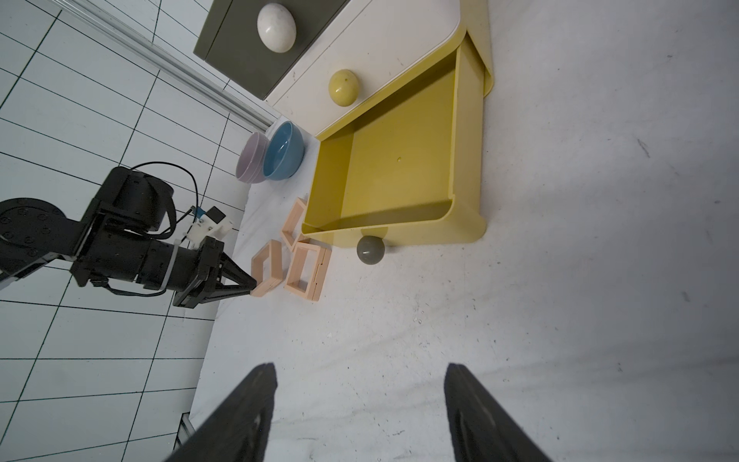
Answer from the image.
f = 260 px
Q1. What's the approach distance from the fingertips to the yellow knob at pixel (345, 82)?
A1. around 20.1 centimetres

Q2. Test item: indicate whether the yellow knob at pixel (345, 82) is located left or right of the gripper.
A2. left

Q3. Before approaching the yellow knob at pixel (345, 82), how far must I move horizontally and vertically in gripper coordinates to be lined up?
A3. 1.6 centimetres left / 9.5 centimetres up

